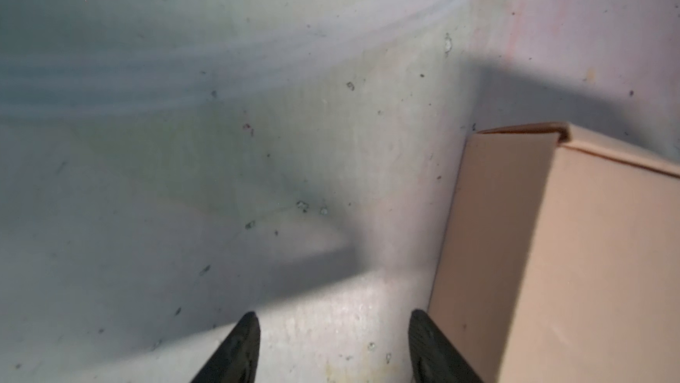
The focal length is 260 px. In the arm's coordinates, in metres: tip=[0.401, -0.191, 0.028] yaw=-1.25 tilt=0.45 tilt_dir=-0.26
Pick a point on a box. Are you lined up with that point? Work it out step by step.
Box: pixel (573, 290)
Where the gripper would land: (319, 296)
Error right in the picture ≈ 0.078 m
Error up in the picture ≈ 0.014 m
Picture right, in the arm's axes = (cos(yaw), sin(yaw)) = (cos(-1.25), sin(-1.25)) = (0.315, -0.949)
Picture up, in the arm's axes = (-sin(yaw), cos(yaw)) = (0.949, 0.315)
Move = error right · picture right + error up · picture up = 0.078 · (0.315, -0.949) + 0.014 · (0.949, 0.315) = (0.038, -0.070) m
New position = tip + move = (0.401, -0.191) + (0.038, -0.070) = (0.439, -0.261) m
Distance to move = √(0.038² + (-0.070)²) = 0.080 m
Lined up (within 0.02 m)? 0.080 ≥ 0.02, so no
